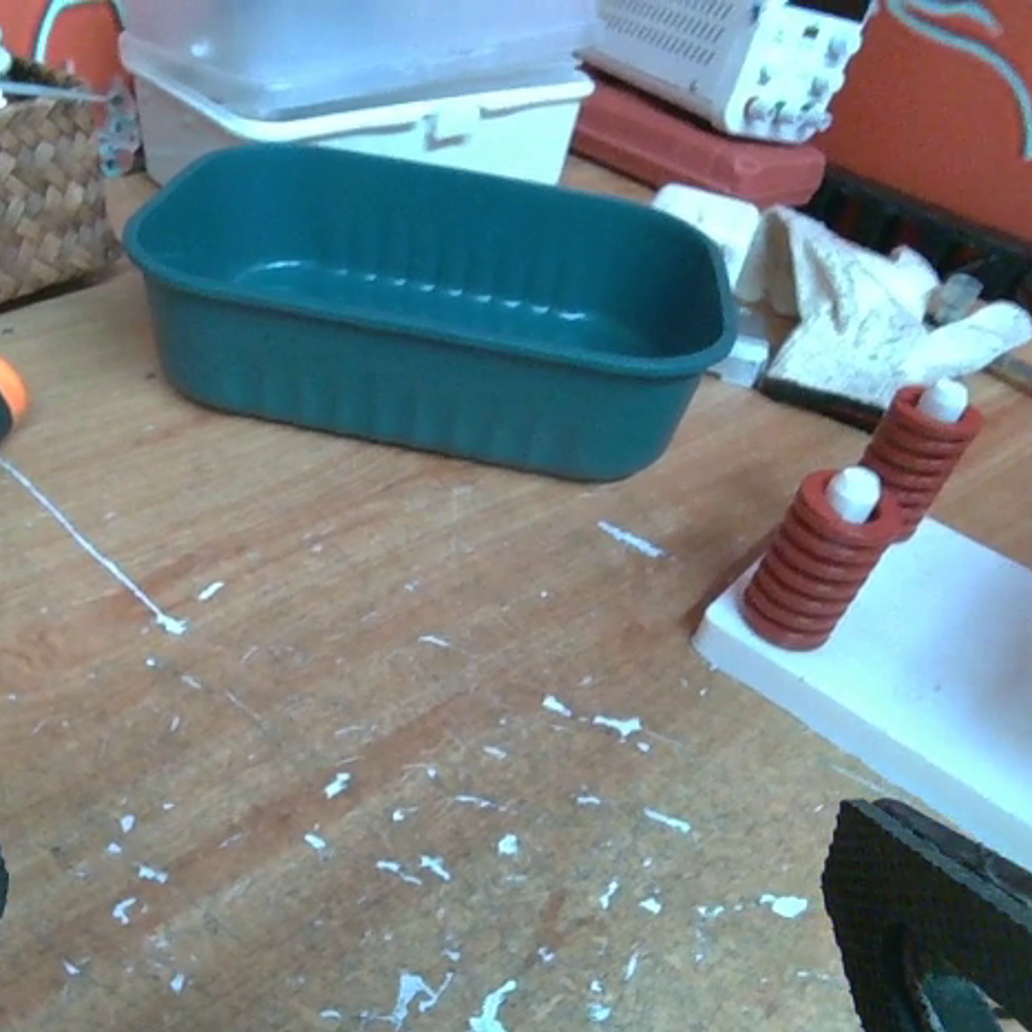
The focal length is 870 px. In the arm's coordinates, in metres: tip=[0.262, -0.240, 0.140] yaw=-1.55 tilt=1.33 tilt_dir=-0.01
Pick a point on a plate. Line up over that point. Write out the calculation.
Plate: at (991, 664)
Spot straight below the gripper: below the picture
Error right in the picture ≈ 0.200 m
Error up in the picture ≈ 0.138 m
Picture right, in the arm's axes = (cos(yaw), sin(yaw)) = (cos(-1.55), sin(-1.55)) = (0.021, -1.000)
Picture up, in the arm's axes = (-sin(yaw), cos(yaw)) = (1.000, 0.021)
Move = error right × picture right + error up × picture up = 0.200 × (0.021, -1.000) + 0.138 × (1.000, 0.021) = (0.142, -0.197) m
Target = tip + move = (0.262, -0.240) + (0.142, -0.197) = (0.404, -0.437) m
Distance to move = √(0.142² + (-0.197)²) = 0.243 m
Lined up already (within 0.02 m)? 0.243 ≥ 0.02, so no
